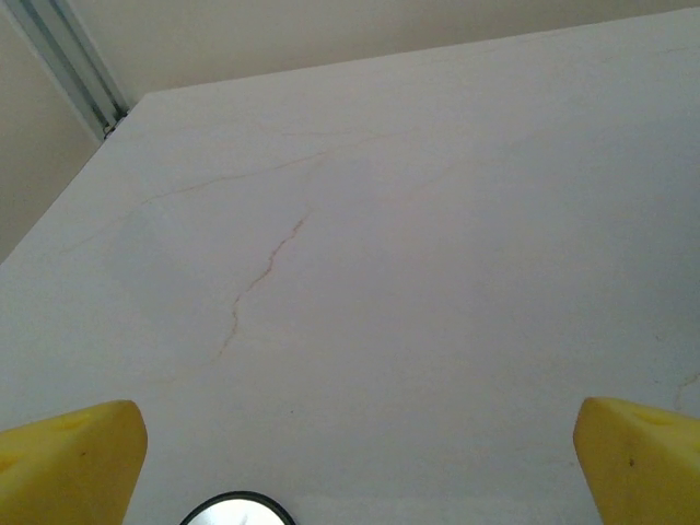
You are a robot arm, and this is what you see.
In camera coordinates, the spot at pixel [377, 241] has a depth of 22.9 cm.
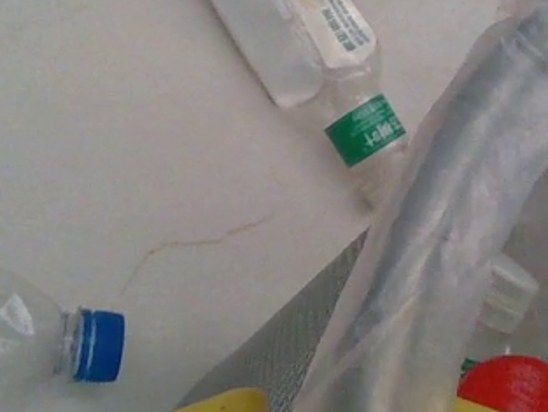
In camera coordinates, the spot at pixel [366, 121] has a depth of 39.0 cm.
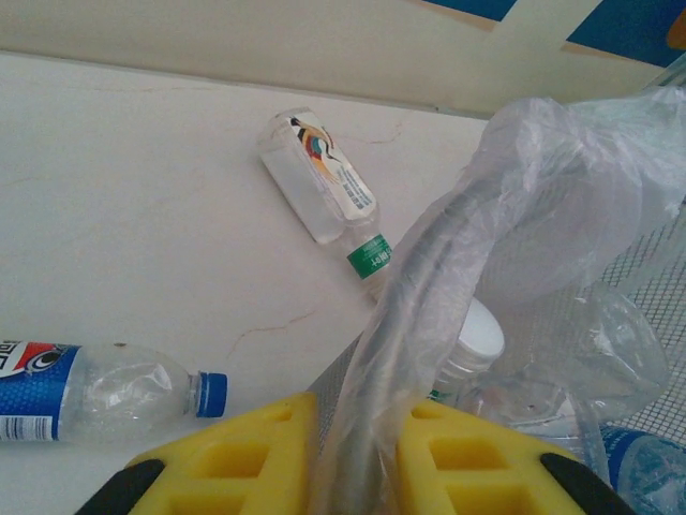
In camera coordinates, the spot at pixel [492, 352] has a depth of 18.9 cm.
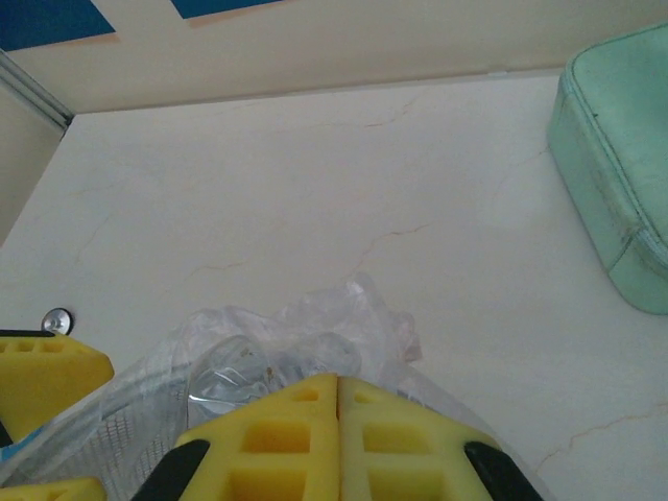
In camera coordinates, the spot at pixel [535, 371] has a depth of 37.0 cm.
